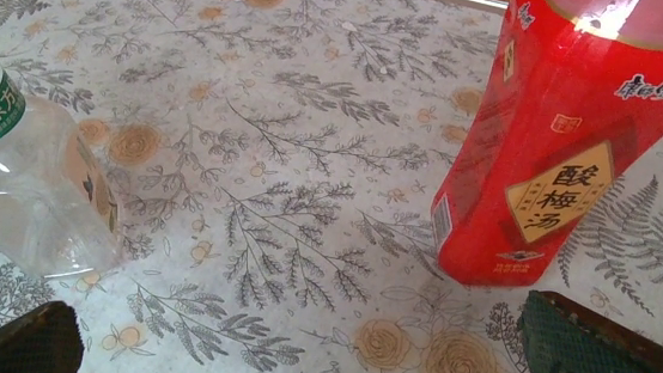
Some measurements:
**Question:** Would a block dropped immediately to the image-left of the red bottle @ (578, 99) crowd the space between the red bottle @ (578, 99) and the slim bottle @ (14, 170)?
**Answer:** yes

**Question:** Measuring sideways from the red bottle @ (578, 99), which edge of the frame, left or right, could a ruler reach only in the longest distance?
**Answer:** left

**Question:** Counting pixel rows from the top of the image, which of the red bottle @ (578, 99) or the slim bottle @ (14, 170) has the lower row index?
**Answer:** the red bottle

